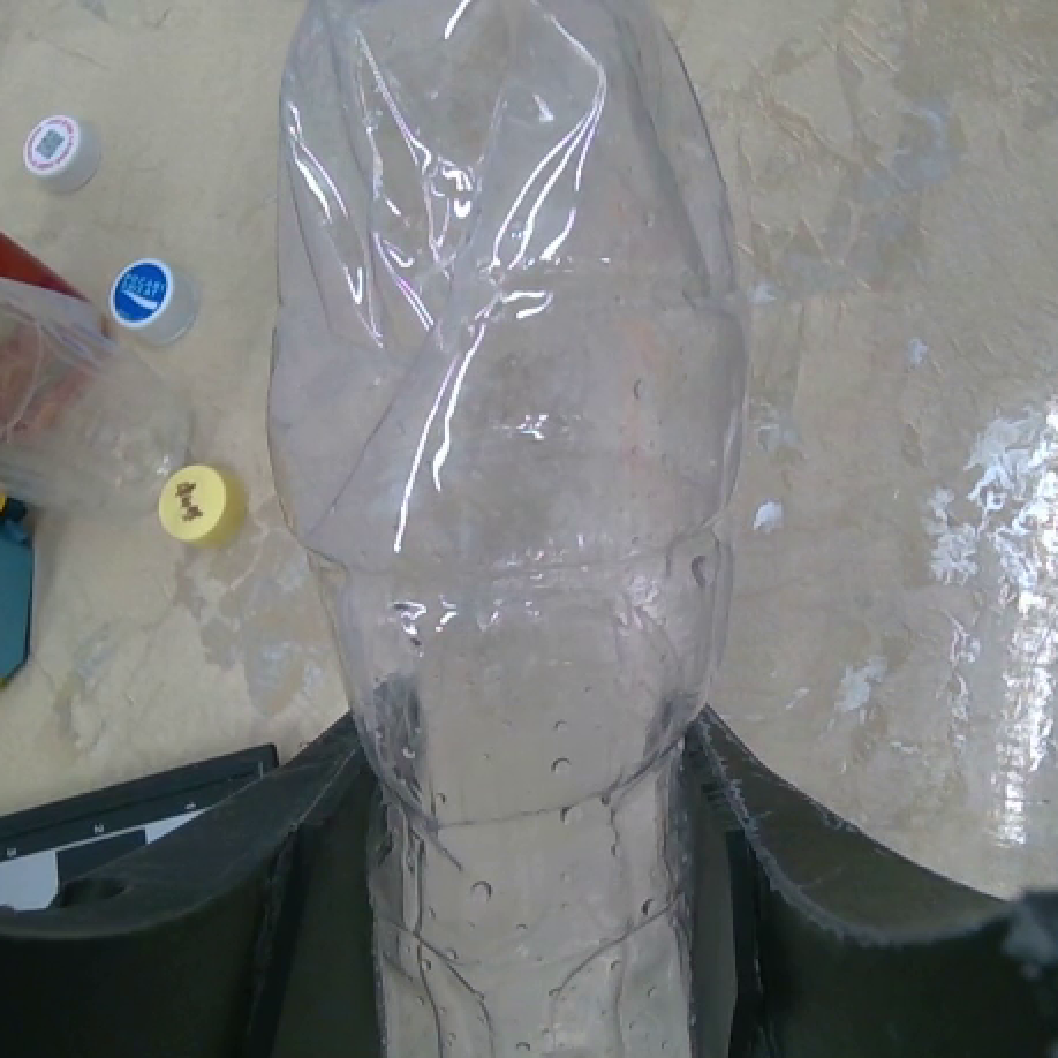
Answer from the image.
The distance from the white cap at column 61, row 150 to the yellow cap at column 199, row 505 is 18.3 cm.
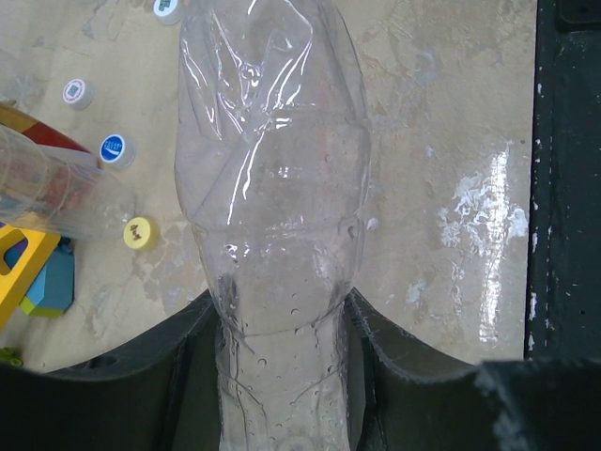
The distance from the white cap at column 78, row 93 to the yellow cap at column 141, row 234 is 18.3 cm.
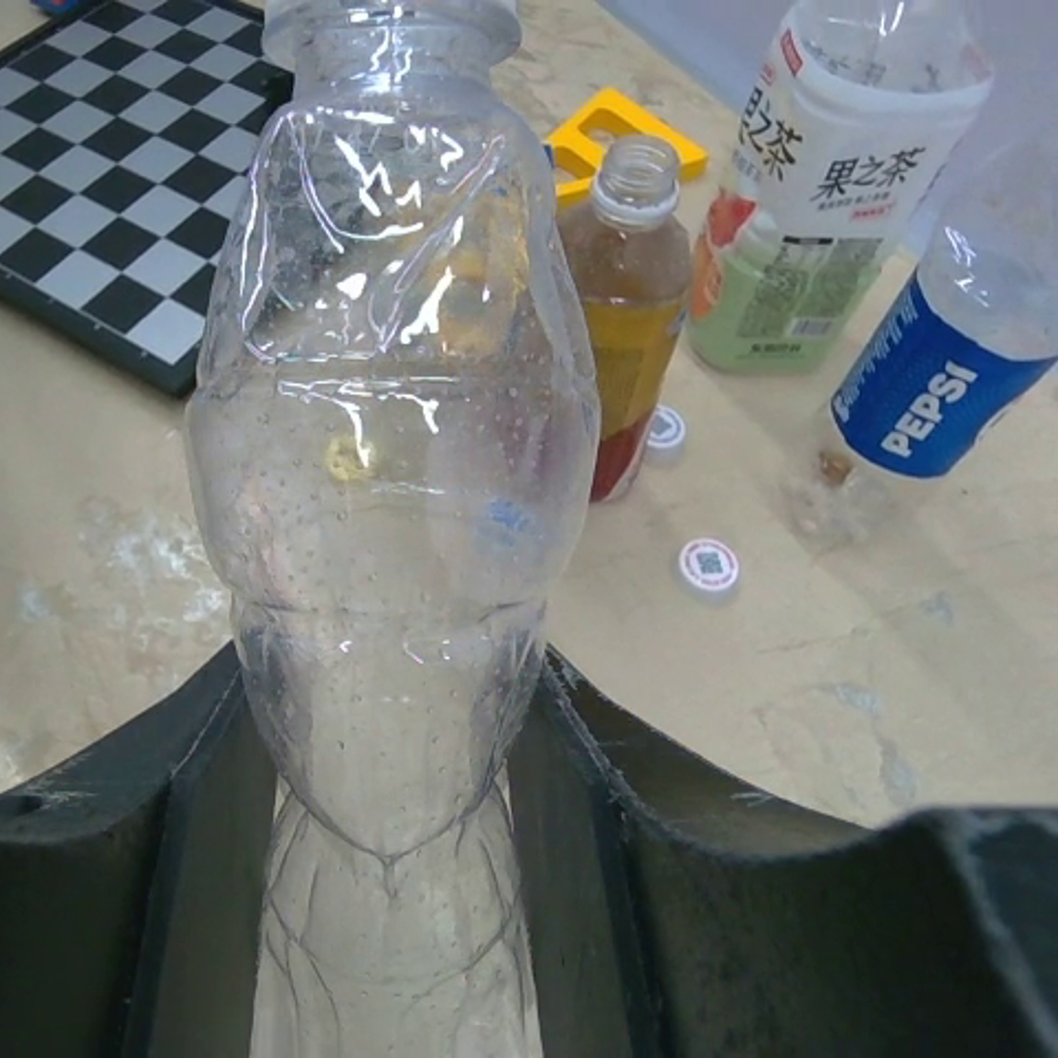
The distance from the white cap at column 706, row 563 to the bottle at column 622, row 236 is 17.1 cm.
